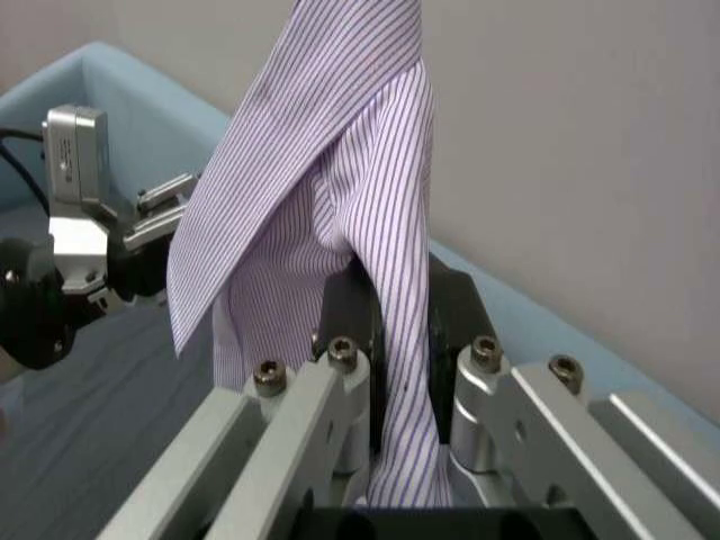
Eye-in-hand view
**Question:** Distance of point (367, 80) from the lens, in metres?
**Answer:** 0.123 m

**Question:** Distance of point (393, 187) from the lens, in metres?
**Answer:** 0.118 m

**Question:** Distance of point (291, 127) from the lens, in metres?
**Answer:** 0.134 m

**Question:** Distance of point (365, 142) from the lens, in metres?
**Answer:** 0.126 m

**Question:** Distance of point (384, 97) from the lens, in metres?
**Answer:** 0.124 m

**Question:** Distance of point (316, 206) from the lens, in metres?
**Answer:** 0.139 m

